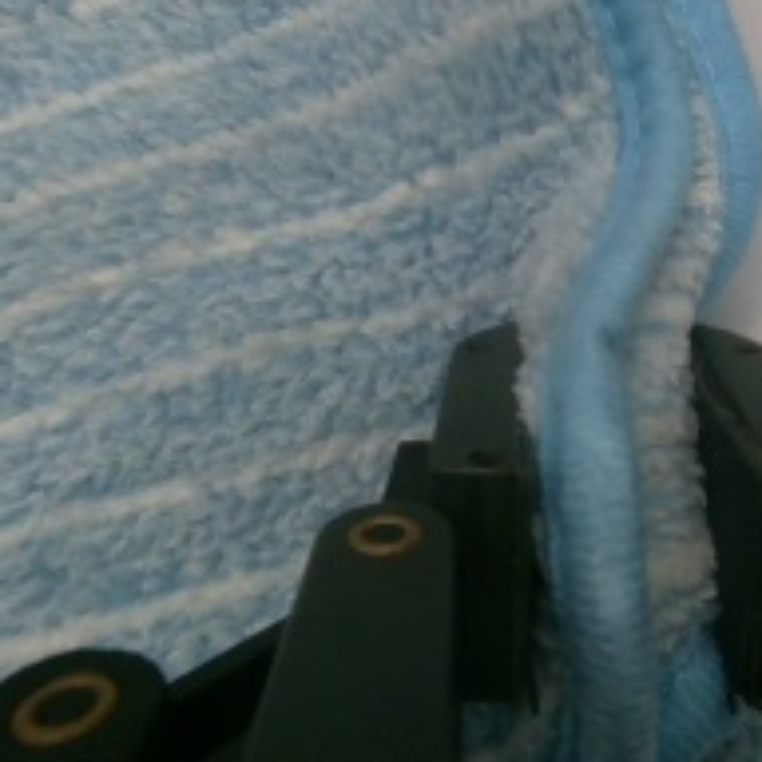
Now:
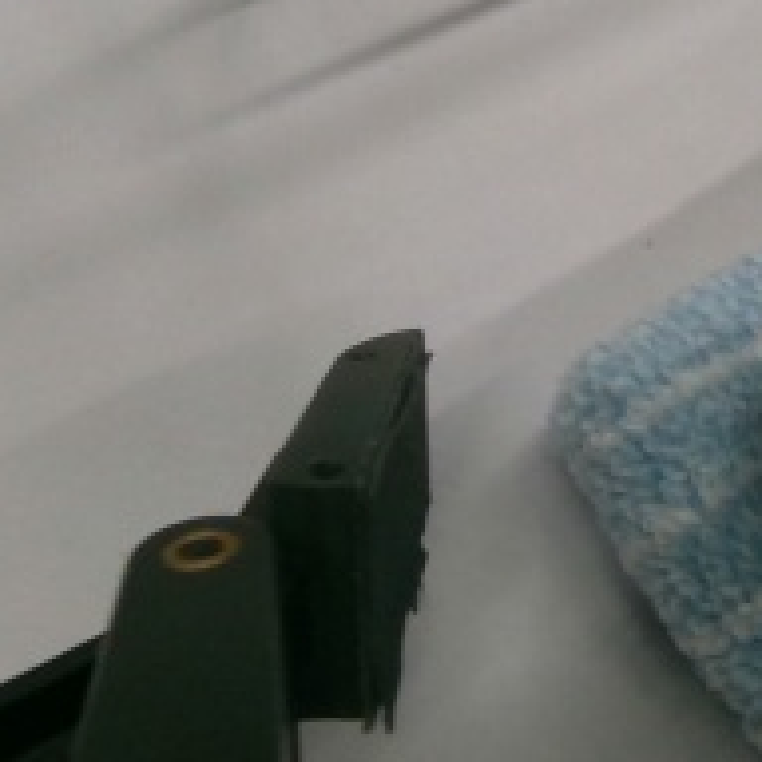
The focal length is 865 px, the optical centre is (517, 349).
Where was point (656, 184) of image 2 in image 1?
out of view
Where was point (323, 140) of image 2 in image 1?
out of view
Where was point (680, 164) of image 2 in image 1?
out of view
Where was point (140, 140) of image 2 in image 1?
out of view
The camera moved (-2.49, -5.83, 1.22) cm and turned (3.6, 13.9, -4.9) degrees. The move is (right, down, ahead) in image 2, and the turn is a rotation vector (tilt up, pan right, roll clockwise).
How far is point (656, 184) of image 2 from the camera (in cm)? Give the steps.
Same point in image 1: out of view, so can't triangulate
Depth by eye ≈ 15.2 cm
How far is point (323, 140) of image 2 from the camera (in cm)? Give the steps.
Same point in image 1: out of view, so can't triangulate
Depth by eye ≈ 14.4 cm
